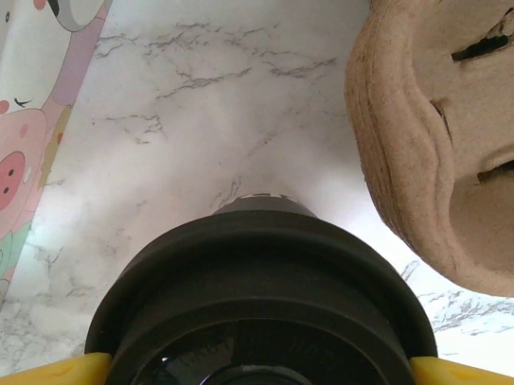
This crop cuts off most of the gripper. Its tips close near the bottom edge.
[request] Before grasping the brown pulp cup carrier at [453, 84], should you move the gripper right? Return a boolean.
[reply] True
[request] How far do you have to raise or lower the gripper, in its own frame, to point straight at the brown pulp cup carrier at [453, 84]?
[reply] Up: 6.1 centimeters
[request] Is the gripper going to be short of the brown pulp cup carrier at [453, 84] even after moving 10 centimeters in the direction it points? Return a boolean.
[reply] False
